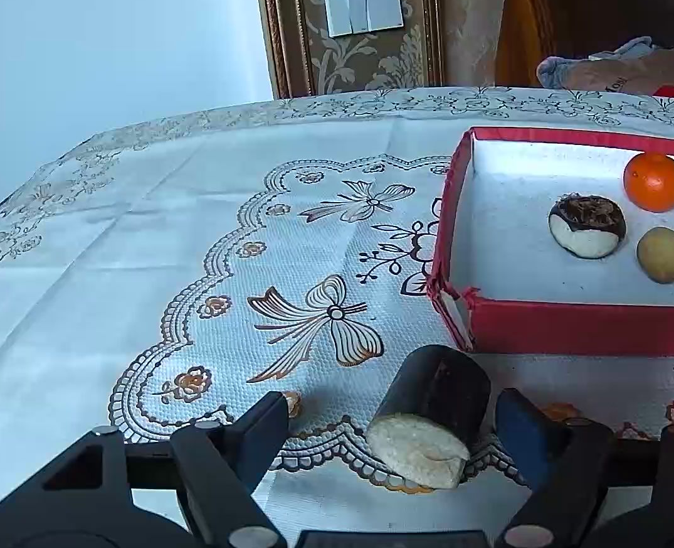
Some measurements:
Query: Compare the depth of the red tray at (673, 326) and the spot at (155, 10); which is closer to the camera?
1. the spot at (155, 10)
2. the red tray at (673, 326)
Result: 2. the red tray at (673, 326)
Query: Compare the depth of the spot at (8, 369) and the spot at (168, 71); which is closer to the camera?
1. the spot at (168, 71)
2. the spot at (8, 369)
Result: 2. the spot at (8, 369)
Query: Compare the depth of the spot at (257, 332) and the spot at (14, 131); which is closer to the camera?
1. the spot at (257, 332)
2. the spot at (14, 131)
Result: 1. the spot at (257, 332)
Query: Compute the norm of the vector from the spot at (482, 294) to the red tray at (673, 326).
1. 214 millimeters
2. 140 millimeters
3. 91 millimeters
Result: 3. 91 millimeters
